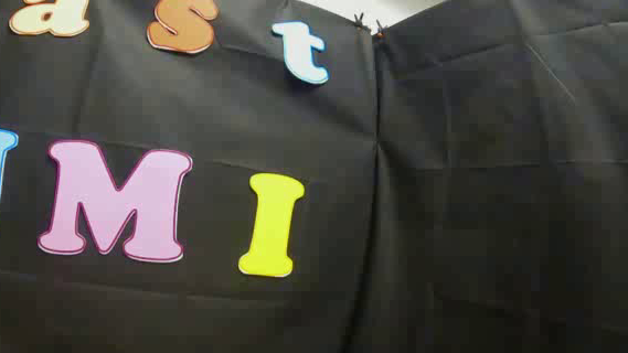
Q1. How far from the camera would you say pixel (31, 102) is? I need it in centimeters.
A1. Depth: 66 cm.

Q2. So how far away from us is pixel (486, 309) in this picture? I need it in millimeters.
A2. Maybe 744 mm.

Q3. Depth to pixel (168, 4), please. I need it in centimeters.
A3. It's roughly 90 cm from the lens.

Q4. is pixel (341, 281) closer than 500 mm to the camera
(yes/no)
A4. no

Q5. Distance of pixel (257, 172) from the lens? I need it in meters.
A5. Roughly 0.93 m from the viewpoint.

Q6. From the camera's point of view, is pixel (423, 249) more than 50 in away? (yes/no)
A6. no

